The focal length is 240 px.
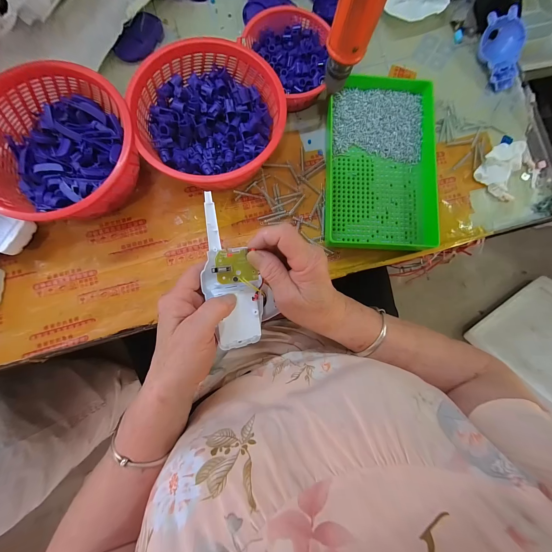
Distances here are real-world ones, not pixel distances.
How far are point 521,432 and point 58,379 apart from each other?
3.039ft

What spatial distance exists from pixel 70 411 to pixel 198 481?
69.3 centimetres

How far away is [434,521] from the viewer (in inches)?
5.41

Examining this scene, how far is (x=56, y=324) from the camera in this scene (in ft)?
1.04

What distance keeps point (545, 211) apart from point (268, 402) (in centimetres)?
49.2

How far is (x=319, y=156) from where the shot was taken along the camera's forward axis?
365 millimetres

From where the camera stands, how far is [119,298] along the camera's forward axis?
0.32 metres

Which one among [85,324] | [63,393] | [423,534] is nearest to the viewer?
[423,534]

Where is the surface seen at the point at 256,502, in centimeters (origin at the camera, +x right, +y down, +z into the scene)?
(-1.3, 14.6, 15.7)

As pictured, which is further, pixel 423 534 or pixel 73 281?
pixel 73 281

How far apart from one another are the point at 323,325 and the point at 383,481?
5.12 inches

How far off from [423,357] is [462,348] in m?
0.06

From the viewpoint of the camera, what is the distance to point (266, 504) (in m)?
0.15

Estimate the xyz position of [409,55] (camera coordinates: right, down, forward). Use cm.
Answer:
(21.3, -35.4, 38.8)

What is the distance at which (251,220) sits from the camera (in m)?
0.35

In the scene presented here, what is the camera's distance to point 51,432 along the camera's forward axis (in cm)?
53.4

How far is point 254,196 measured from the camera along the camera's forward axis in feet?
1.15

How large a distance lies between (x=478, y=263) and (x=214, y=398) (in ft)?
4.16

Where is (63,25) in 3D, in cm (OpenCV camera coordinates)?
(-31.9, -37.5, 36.4)

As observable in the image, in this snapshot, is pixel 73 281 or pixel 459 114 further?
pixel 459 114

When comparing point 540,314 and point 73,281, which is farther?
point 540,314

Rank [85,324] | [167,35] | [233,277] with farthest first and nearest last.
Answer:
[167,35] → [85,324] → [233,277]

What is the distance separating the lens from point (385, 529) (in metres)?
0.14
